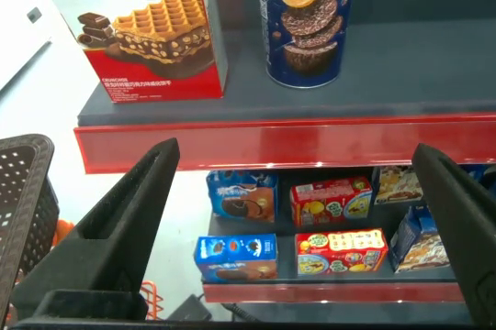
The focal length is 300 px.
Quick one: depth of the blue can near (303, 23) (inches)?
The blue can near (303, 23) sits about 8.5 in away.
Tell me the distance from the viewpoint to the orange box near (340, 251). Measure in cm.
I'd say 49.0 cm.
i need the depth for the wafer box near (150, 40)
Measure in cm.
Approximately 21.8 cm.
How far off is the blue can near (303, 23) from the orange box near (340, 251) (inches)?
Estimated: 14.8 in.
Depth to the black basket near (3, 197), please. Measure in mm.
Depth: 345 mm.
